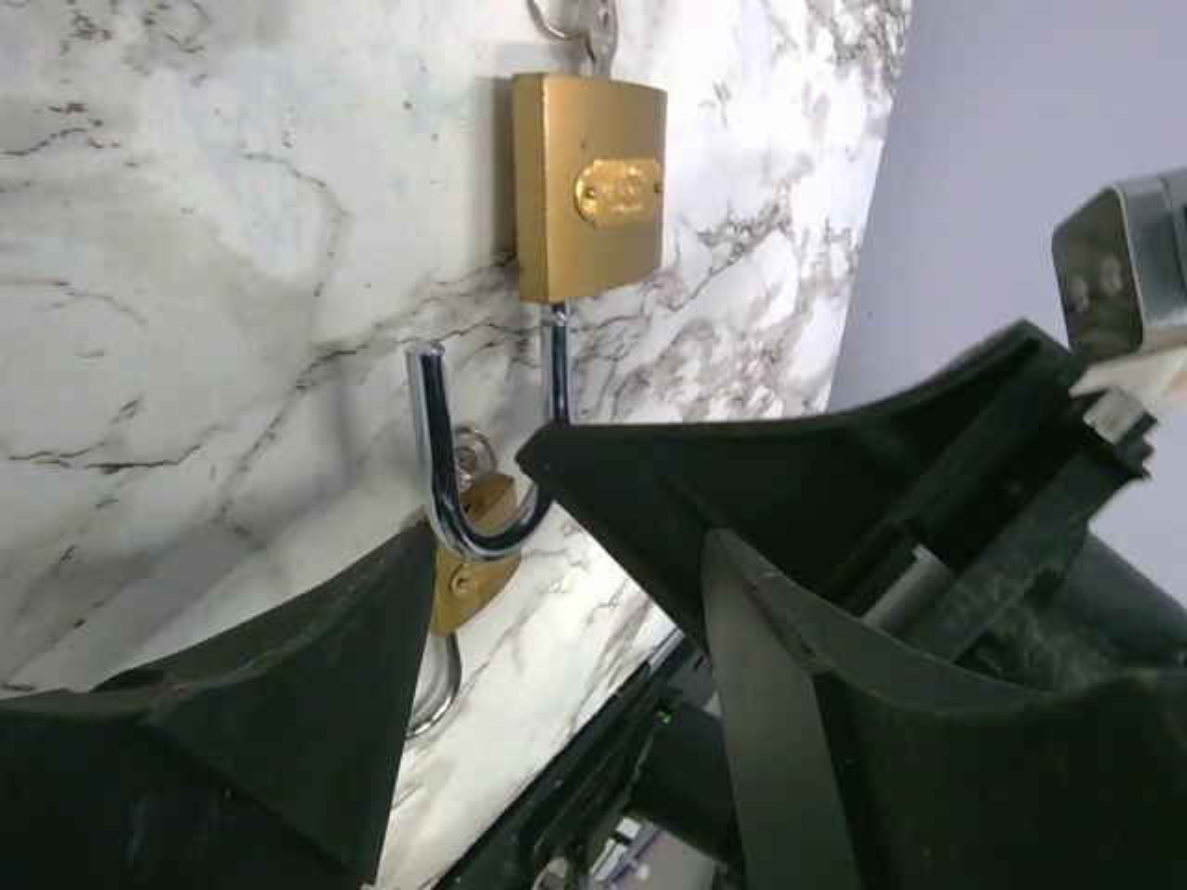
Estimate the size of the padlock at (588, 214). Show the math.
True size ≈ 4.9 cm
Opposite edges: (588, 78), (588, 293)
Size in the image = 293 - 78 = 215 px
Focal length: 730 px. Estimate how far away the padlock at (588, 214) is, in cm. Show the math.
Distance from the camera = focal length * true size / size in the image = 730 * 4.9 / 215 = 16.6 cm
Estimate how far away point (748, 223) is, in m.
0.313
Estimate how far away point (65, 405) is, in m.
0.111
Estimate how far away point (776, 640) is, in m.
0.088
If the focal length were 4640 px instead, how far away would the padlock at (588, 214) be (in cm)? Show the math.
Distance from the camera = focal length * true size / size in the image = 4640 * 4.9 / 215 = 105.7 cm
